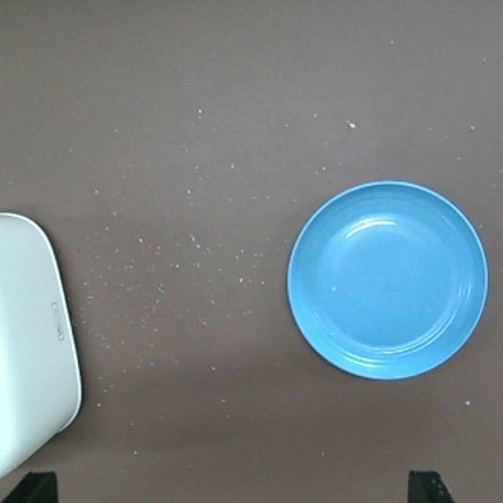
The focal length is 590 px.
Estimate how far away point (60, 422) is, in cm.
56.2
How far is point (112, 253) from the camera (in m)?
0.612
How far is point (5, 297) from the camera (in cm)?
47.9
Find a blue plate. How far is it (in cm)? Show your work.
Position in the image: (387, 269)
Edges: (288, 280), (486, 280)
Apparent span = 486 - 288 = 198 px
Real span ~ 19.7 cm
Distance from the camera = focal length * real span / apparent span = 590 * 19.7 / 198 = 58.7 cm
